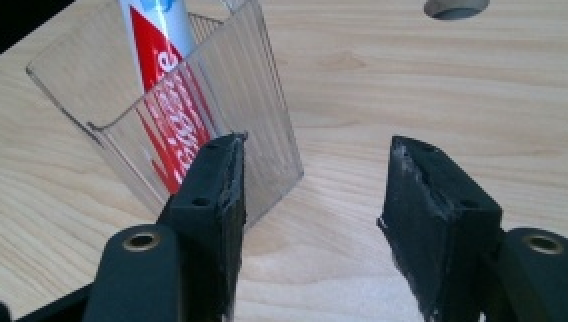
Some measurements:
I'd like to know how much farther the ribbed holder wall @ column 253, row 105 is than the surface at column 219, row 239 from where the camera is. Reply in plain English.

13.2 centimetres farther.

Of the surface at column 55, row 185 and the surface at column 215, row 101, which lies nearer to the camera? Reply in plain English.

Going with the surface at column 215, row 101.

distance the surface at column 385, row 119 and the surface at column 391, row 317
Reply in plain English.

Just about 13.2 centimetres.

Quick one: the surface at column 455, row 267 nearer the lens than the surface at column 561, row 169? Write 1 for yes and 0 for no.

1

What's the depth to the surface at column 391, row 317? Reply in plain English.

19.4 centimetres from the camera.

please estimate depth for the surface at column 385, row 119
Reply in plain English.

I'd estimate 28.2 centimetres.

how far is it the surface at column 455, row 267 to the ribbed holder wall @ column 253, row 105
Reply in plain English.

Roughly 14.6 centimetres in a straight line.

